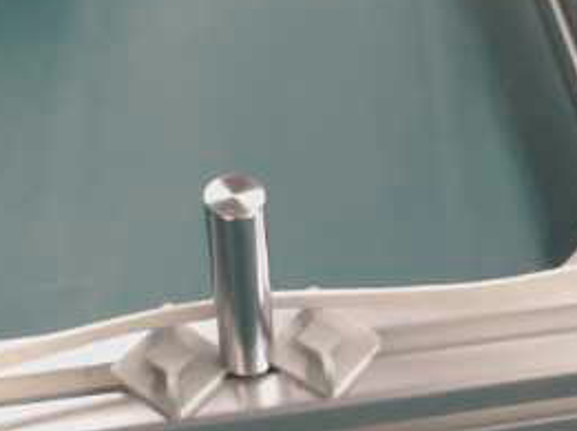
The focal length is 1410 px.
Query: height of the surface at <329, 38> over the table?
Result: It's 0 inches up.
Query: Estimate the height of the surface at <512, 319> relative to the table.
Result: It's 1 inch up.
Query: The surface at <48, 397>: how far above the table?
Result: It's 1 inch up.
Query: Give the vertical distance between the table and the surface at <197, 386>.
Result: It's 1 inch up.
